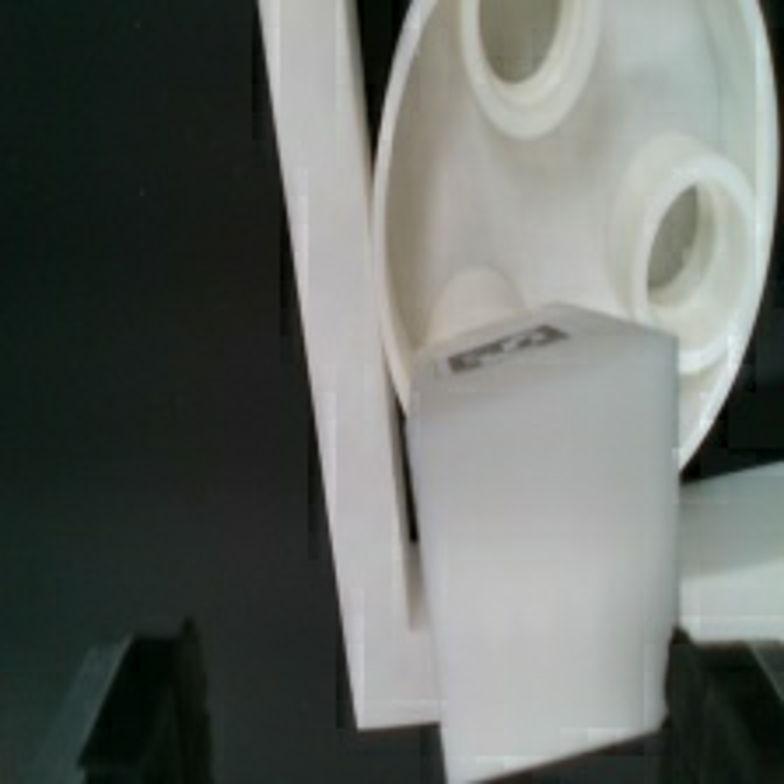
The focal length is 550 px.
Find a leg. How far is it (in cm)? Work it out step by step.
Position in the image: (544, 491)
Opposite edges: (424, 554), (675, 526)
Size in pixels = √((675 − 424)² + (554 − 526)²) = 253 px
Real size ≈ 3.5 cm
Distance from the camera = focal length × real size ÷ size in pixels = 550 × 3.5 ÷ 253 = 7.6 cm
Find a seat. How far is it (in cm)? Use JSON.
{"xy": [579, 176], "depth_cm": 16.3}
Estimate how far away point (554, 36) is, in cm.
15.4
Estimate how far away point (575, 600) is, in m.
0.079
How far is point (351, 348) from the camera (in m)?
0.148
